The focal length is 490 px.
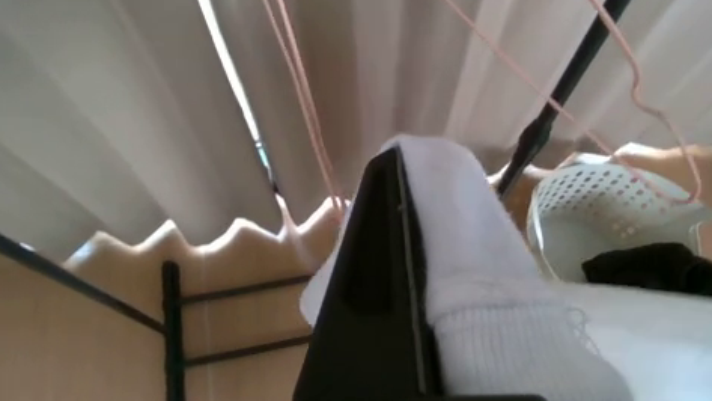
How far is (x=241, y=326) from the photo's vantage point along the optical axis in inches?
52.97

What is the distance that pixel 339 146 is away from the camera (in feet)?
3.732

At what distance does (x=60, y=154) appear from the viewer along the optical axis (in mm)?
948

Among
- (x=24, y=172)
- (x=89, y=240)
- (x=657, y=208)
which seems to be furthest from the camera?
(x=89, y=240)

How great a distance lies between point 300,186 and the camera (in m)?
1.241

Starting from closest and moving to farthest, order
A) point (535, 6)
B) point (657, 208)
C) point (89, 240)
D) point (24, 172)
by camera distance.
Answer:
point (535, 6)
point (24, 172)
point (657, 208)
point (89, 240)

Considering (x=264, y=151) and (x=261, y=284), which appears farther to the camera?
(x=261, y=284)

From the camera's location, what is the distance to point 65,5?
0.641 metres

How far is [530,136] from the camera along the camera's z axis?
0.655m

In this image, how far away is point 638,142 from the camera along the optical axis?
1.468m

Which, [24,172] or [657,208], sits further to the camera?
[657,208]

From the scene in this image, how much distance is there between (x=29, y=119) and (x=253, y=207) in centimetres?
56.3

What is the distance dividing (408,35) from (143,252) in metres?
1.003

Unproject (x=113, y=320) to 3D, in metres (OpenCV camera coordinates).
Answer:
(-0.648, 0.319, 1.360)

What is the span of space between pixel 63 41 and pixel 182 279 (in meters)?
0.839

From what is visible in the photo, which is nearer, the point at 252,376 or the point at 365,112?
the point at 365,112

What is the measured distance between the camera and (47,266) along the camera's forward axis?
782mm

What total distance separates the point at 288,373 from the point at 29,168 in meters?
0.752

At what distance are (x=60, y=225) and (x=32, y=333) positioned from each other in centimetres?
32.8

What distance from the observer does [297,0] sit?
28.70 inches

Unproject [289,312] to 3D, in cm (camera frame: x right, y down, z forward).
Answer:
(-17.7, 30.0, 135.7)

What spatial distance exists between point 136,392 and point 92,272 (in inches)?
14.16

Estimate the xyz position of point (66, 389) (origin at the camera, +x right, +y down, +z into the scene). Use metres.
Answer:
(-0.729, 0.477, 1.290)
